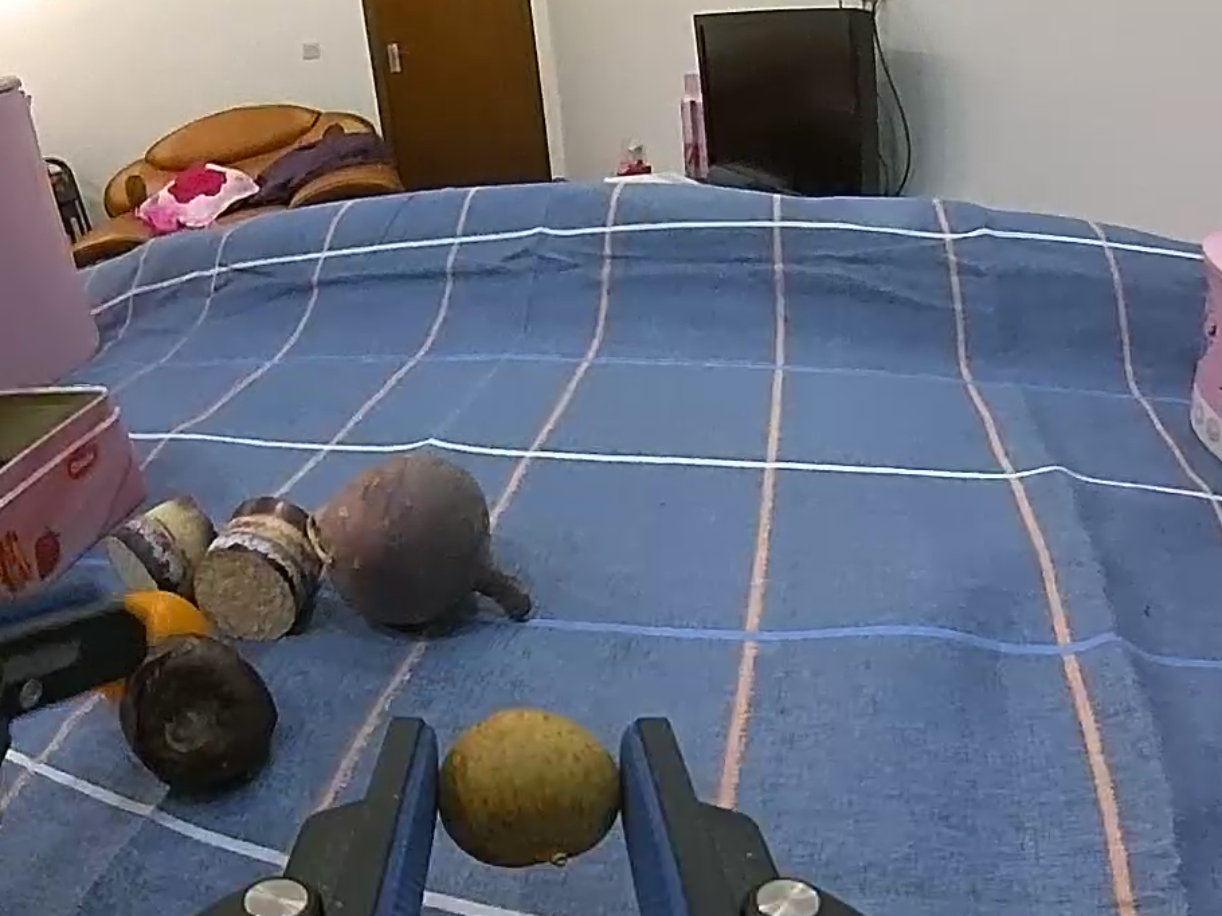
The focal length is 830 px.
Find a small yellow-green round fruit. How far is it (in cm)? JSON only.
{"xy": [529, 789], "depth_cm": 11.0}
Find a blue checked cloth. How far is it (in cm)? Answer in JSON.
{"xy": [858, 492], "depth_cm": 26.2}
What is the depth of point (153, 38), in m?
3.420
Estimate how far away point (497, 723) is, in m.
0.119
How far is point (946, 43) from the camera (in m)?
1.205
